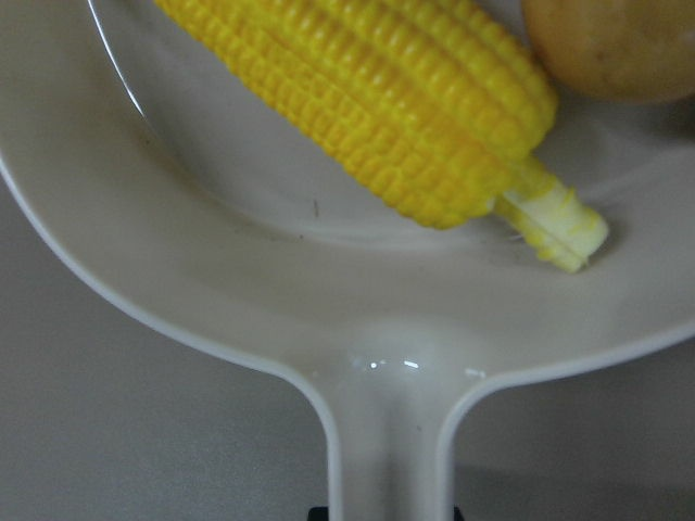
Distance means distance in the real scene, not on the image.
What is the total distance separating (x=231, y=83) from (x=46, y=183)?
6.5 cm

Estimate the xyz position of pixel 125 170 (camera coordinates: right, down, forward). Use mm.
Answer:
(-73, -30, 166)

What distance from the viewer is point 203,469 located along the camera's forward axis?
23.2 centimetres

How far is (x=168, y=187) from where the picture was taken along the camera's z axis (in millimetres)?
174

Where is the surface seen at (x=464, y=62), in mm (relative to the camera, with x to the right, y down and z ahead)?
(29, -51, 128)

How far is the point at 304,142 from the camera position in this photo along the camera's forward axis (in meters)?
0.166

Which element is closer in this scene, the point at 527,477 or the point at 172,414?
the point at 527,477

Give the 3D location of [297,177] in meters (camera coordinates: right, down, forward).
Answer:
(-0.017, -0.029, 0.171)

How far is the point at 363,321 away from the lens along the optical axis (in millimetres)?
148

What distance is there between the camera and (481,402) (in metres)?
0.189

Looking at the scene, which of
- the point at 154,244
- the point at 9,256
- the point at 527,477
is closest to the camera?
the point at 154,244

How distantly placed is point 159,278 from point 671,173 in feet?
0.491

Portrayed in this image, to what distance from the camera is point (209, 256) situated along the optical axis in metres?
0.159

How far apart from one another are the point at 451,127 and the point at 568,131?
0.054 meters

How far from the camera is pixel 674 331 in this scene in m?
0.112

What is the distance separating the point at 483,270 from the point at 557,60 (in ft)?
0.199

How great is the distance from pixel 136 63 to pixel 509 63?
0.404ft

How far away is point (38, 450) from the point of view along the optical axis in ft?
0.839

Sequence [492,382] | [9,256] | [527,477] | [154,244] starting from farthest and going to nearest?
[9,256], [527,477], [154,244], [492,382]

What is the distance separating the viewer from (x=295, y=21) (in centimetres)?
13.0

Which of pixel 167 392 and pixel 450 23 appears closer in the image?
pixel 450 23

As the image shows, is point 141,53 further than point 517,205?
Yes

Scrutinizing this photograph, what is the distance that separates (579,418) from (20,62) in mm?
217
